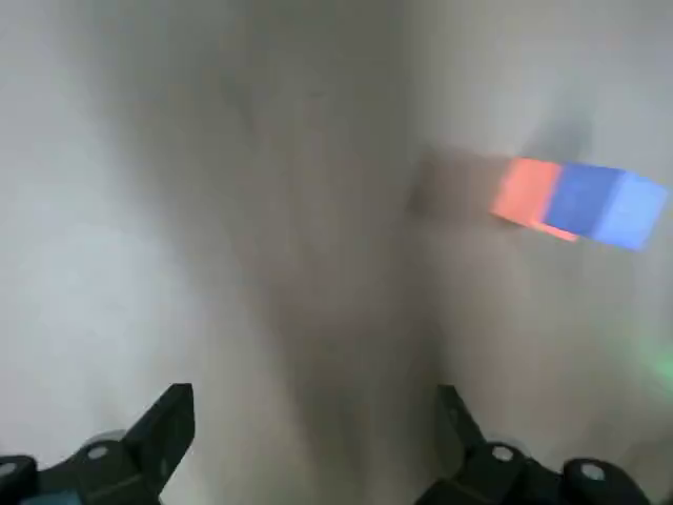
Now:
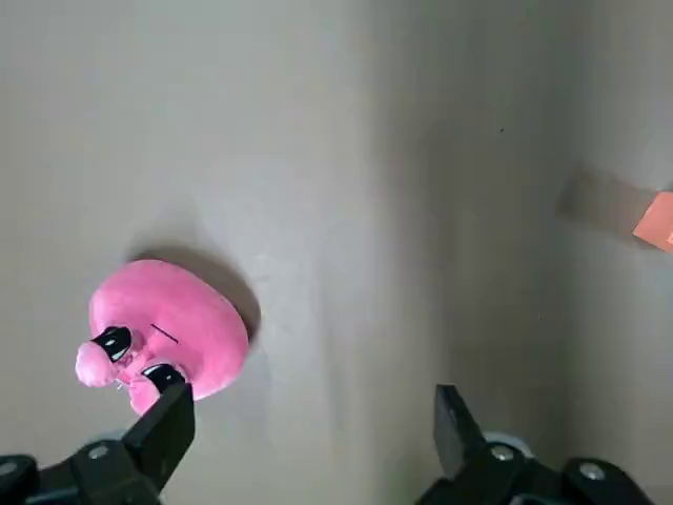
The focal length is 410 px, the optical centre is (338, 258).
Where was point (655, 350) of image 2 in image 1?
[524, 335]
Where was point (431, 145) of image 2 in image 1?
[210, 134]
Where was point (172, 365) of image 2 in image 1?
out of view
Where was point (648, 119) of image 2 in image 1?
[494, 69]
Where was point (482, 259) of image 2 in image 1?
[319, 282]
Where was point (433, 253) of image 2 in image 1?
[250, 289]
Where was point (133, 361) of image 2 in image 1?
out of view
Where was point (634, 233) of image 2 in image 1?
[491, 211]
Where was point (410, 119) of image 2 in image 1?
[164, 95]
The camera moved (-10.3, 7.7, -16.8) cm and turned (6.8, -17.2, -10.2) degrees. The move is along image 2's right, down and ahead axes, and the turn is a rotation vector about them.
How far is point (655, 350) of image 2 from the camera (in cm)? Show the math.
Match in image 1: (524, 335)
Lens distortion: small
With the camera's turn undone = (524, 335) rotated by (-6.8, 17.2, 10.2) degrees = (686, 463)
Parallax in y = 463 - 350 = 113 px
Pixels from centre = 463 - 258 = 205 px
Depth = (focal length * move down - pixels from centre * move ahead) / parallax = (410 * 7.7 - 205 * (-16.8)) / 113 = (3157 - (-3444)) / 113 = 6601 / 113 = 58.4 cm
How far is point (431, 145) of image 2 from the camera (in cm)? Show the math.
Match in image 1: (210, 134)
Lens distortion: small
With the camera's turn undone = (210, 134) rotated by (-6.8, 17.2, 10.2) degrees = (356, 181)
Parallax in x = 356 - 431 = -75 px
Pixels from centre = 356 - 338 = 18 px
Depth = (focal length * move right - pixels from centre * move ahead) / parallax = (410 * (-10.3) - 18 * (-16.8)) / (-75) = (-4223 - (-302.4)) / (-75) = -3920.6 / (-75) = 52.3 cm
